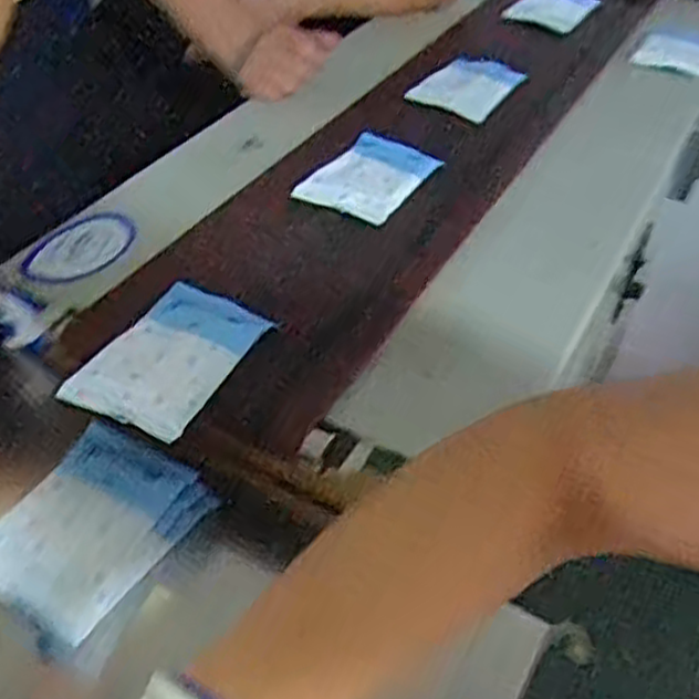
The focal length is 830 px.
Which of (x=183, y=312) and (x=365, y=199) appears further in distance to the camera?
(x=365, y=199)

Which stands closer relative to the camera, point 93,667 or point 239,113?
point 93,667

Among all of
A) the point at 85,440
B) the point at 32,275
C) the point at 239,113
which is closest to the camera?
the point at 85,440

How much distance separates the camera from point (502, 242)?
1471mm

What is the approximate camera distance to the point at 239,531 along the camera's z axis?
622 mm

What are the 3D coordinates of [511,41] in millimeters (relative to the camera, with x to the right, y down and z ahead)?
(219, -417, 1114)

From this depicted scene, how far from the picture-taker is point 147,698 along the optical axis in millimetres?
285

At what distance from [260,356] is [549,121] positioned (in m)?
0.77

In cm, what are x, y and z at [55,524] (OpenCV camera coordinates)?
(-18.3, 10.9, 52.1)

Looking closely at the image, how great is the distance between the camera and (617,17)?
1161 mm

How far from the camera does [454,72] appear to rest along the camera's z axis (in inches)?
34.41

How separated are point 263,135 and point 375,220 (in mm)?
231

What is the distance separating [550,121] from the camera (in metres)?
1.18

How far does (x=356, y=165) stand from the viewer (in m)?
0.74

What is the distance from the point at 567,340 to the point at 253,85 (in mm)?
1019

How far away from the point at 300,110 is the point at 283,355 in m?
0.36

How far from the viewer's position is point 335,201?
0.71 metres

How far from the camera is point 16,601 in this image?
1.608ft

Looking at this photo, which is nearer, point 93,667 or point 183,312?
point 93,667

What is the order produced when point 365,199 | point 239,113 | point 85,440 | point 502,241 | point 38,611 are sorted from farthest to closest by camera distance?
1. point 502,241
2. point 239,113
3. point 365,199
4. point 85,440
5. point 38,611

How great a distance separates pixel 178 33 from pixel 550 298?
97.0cm

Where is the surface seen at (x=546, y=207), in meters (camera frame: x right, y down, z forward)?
(0.333, -0.240, 1.392)

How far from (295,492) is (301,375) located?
0.09 m
